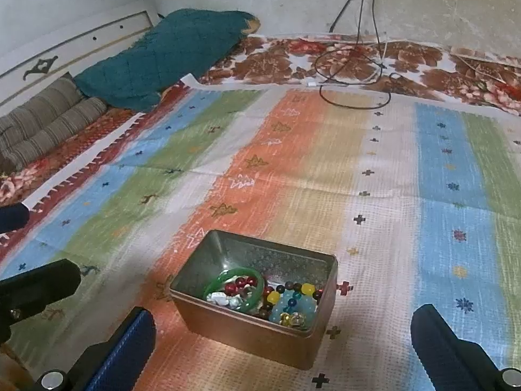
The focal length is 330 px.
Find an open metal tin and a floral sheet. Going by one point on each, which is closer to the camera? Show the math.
Open metal tin: pixel (252, 336), depth ~ 27.8 cm
Floral sheet: pixel (477, 76), depth ~ 79.7 cm
Compare the depths: 27.8 < 79.7
Closer: open metal tin
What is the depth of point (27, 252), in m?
0.412
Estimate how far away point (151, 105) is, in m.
0.799
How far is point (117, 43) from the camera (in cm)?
101.1
